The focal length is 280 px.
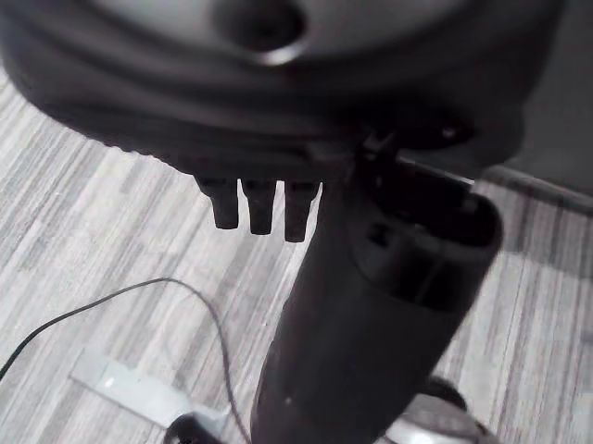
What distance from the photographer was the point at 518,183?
0.649 metres

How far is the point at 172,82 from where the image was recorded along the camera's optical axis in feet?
0.156

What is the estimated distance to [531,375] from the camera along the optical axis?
57.9 cm

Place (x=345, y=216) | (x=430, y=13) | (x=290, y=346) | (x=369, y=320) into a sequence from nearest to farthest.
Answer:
(x=430, y=13) → (x=345, y=216) → (x=369, y=320) → (x=290, y=346)

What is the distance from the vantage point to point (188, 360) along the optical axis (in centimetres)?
59.5

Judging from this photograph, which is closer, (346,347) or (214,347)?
(346,347)

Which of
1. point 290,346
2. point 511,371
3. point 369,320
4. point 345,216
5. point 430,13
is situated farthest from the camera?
point 511,371

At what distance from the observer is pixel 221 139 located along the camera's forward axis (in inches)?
2.16

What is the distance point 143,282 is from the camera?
2.065 ft

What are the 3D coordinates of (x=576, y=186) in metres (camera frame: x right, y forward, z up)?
(0.647, 0.646, 0.106)

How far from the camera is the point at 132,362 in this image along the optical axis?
595 millimetres

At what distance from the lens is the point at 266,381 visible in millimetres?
155

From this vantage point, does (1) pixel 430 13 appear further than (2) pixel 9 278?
No

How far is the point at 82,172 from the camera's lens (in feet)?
2.237

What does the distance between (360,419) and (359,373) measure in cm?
3.2

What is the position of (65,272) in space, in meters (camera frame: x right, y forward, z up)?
(-0.529, 0.638, -0.092)

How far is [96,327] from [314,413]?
2.186 ft

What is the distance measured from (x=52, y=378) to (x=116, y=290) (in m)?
0.218

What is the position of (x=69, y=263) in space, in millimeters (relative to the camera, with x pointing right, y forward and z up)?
(-522, 642, -71)

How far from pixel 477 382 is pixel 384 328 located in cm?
65.4

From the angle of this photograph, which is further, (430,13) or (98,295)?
(98,295)

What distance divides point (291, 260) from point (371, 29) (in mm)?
597

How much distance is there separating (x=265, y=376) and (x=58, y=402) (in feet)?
2.300
